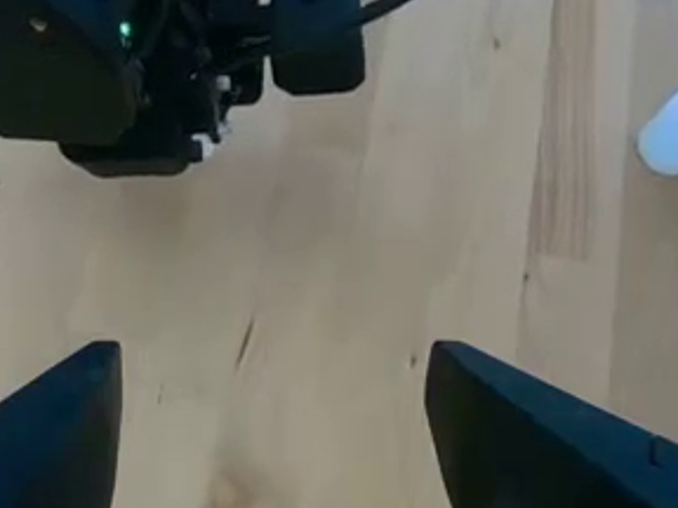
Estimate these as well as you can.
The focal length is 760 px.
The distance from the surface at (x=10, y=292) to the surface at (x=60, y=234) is 44 millimeters.
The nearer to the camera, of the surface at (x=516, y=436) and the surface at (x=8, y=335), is the surface at (x=516, y=436).
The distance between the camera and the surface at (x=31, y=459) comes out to 66 millimeters.
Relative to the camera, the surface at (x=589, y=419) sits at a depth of 85 millimeters.
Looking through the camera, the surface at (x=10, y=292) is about 406 millimeters away.
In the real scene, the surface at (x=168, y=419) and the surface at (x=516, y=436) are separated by 333 millimeters, point to point.
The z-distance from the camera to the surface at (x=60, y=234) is 420 millimeters.
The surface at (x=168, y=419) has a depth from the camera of 391 millimeters.
